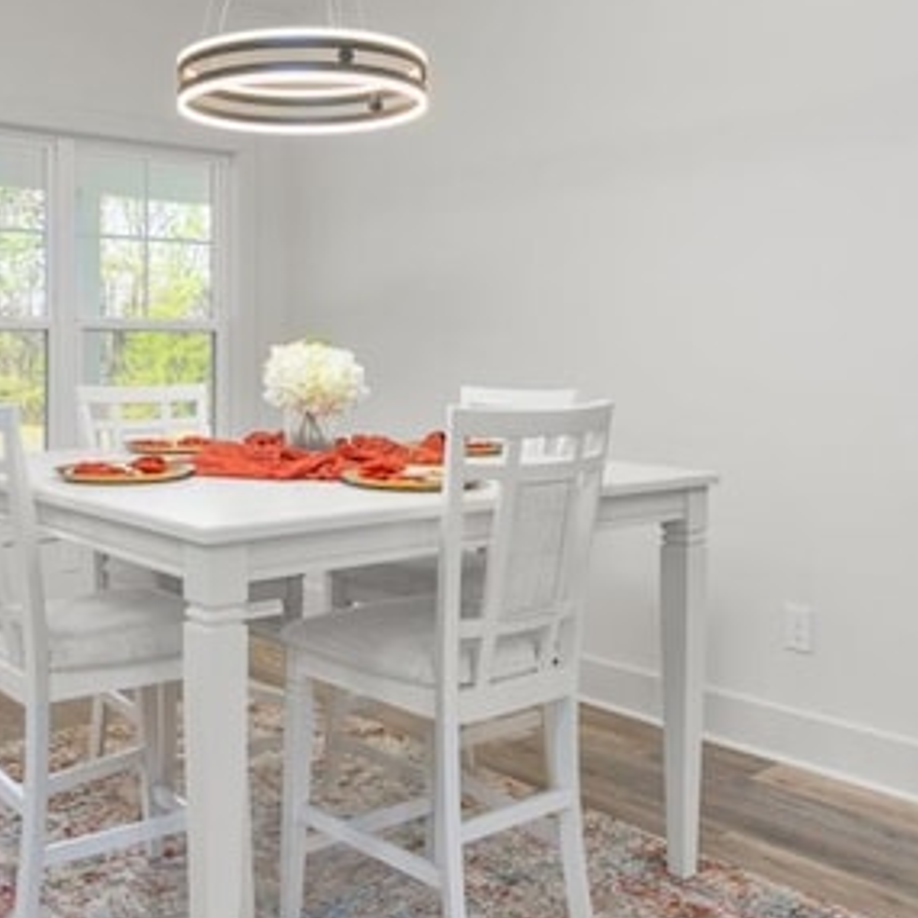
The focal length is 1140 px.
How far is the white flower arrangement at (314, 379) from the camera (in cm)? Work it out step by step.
Opposite edges: (261, 379), (366, 379)
Physical size ≈ 25.2 cm
Apparent size = 366 − 261 = 105 px
Distance = focal length × physical size / apparent size = 1140 × 25.2 / 105 = 273.6 cm
